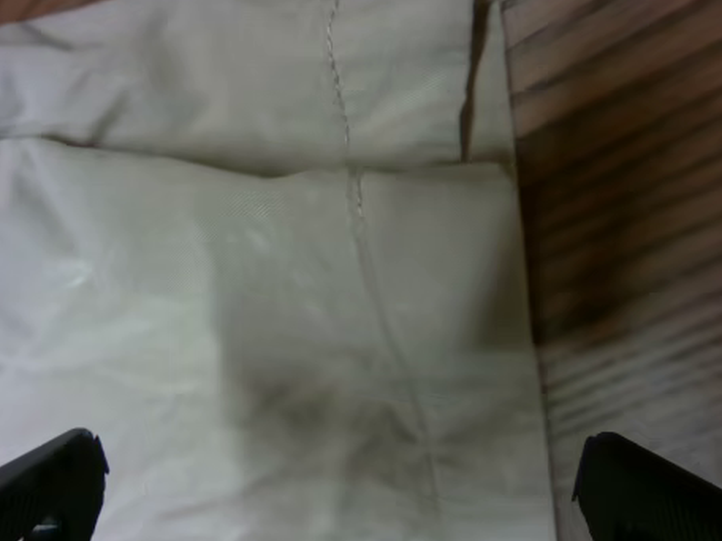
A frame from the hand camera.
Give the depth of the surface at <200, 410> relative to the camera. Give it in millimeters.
approx. 153 millimetres

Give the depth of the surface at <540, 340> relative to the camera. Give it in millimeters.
approx. 121 millimetres

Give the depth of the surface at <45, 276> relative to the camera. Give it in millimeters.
approx. 150 millimetres

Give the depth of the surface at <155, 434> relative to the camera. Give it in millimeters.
approx. 160 millimetres

